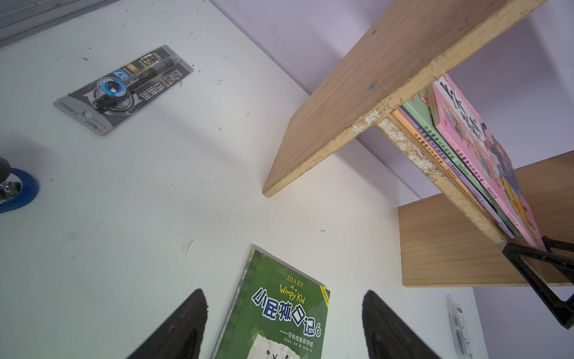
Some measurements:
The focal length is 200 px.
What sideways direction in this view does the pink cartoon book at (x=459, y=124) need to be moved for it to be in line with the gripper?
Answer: left
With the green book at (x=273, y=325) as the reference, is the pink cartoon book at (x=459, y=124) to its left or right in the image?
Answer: right
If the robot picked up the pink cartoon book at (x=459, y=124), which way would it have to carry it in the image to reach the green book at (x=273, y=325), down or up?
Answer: down
